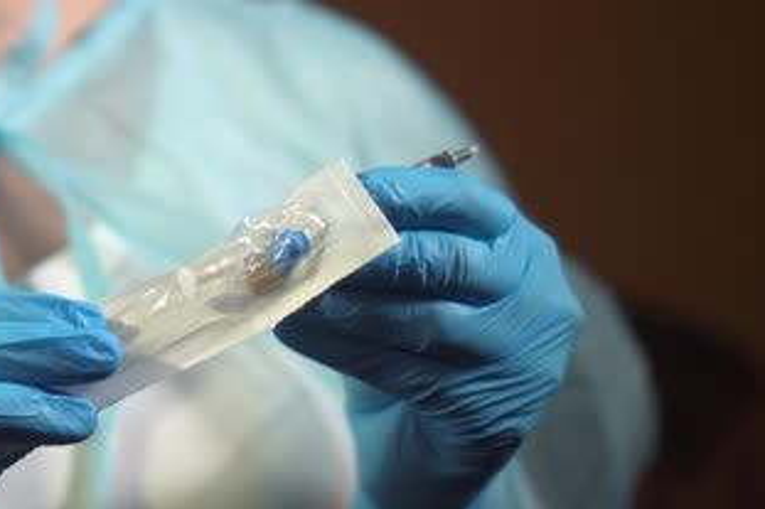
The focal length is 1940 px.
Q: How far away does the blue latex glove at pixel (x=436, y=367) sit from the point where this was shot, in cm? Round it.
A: 71 centimeters
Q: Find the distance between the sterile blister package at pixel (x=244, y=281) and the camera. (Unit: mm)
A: 636 millimeters
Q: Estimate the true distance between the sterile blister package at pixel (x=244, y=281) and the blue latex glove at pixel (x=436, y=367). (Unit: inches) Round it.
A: 4 inches
